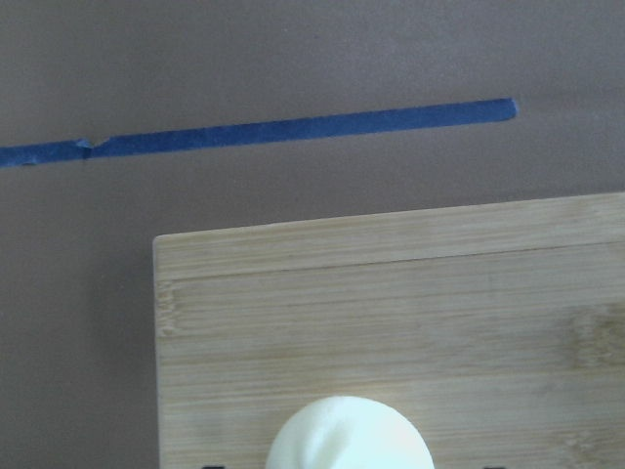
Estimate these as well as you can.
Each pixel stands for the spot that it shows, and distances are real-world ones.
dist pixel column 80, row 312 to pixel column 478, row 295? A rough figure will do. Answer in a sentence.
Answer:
Pixel column 80, row 312 and pixel column 478, row 295 are 17 cm apart.
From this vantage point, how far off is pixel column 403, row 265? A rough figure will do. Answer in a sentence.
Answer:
The z-distance from the camera to pixel column 403, row 265 is 18 cm.
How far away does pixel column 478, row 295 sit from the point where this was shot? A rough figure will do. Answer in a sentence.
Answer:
In this image, the depth of pixel column 478, row 295 is roughly 18 cm.
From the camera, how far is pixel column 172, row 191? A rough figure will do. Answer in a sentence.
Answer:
The range from the camera to pixel column 172, row 191 is 21 cm.
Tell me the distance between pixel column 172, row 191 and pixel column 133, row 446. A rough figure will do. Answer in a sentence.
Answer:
Measured point to point, pixel column 172, row 191 and pixel column 133, row 446 are 11 cm apart.
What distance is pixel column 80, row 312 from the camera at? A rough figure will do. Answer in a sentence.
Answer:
The photo places pixel column 80, row 312 at a depth of 21 cm.
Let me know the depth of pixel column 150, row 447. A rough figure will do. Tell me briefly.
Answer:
The depth of pixel column 150, row 447 is 20 cm.
